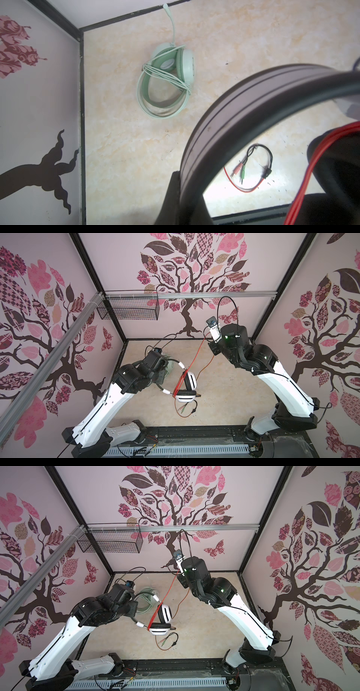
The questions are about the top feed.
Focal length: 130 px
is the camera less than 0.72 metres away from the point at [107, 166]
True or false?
True.

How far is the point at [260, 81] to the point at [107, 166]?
Approx. 483 millimetres.

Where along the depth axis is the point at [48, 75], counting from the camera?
Approx. 427 millimetres.

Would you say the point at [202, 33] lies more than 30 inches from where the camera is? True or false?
False.

